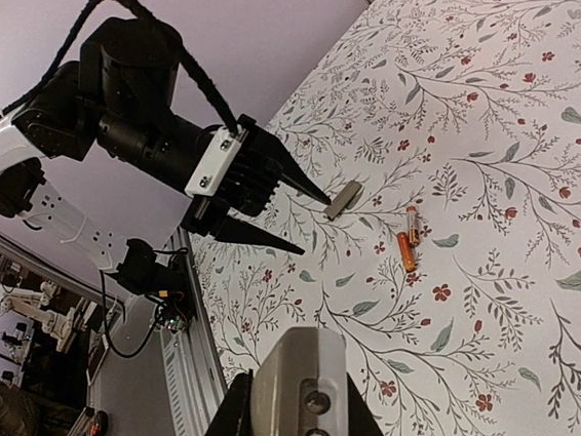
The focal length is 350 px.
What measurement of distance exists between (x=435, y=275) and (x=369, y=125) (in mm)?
257

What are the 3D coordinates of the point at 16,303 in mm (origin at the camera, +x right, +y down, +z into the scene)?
(-1109, 355, 1095)

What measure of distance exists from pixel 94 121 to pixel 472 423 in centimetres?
38.1

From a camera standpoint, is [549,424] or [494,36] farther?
[494,36]

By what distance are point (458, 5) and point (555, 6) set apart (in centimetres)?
18.2

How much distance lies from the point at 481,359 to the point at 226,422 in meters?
0.236

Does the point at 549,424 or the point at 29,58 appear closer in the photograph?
the point at 549,424

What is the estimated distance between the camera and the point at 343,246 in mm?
402

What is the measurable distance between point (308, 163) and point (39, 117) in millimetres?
394

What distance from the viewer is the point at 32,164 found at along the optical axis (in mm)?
405

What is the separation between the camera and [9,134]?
0.870 ft

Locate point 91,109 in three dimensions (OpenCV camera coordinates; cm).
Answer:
(-16.0, -8.7, 24.2)

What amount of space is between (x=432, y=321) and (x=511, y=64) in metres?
0.307

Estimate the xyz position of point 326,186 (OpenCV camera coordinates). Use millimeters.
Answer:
(50, -44, 480)

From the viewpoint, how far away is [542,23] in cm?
31.2

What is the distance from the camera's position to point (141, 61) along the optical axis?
0.195 m

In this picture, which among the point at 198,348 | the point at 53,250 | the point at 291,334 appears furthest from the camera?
the point at 53,250

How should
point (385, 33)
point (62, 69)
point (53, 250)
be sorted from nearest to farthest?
1. point (62, 69)
2. point (385, 33)
3. point (53, 250)

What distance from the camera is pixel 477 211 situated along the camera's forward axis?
29.3cm

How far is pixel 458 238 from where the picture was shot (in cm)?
29.6

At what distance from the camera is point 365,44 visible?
1.984 ft

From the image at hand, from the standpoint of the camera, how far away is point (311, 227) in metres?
0.463

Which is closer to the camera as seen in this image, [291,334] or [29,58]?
[291,334]
